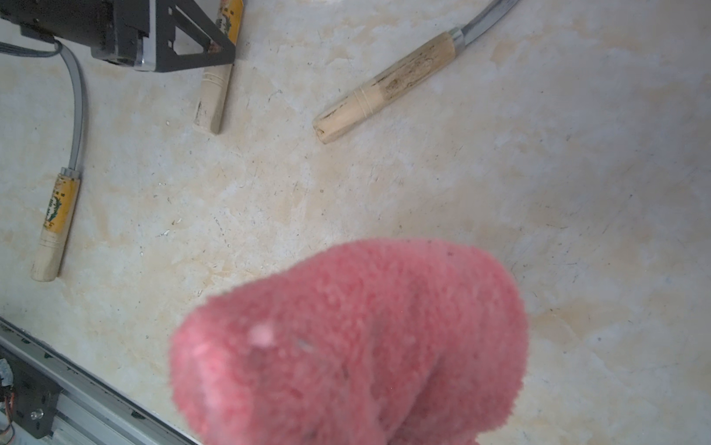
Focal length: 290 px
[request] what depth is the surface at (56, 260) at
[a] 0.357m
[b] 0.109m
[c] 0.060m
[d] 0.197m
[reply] a
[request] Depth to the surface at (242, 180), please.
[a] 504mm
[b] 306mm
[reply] b
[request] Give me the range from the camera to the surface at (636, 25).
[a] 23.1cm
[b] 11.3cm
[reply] a
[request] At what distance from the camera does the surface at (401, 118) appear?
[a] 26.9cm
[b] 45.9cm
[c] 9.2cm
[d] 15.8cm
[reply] a
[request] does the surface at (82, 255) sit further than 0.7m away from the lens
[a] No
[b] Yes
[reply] a
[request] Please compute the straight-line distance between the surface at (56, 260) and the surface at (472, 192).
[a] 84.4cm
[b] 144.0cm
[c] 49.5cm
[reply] c
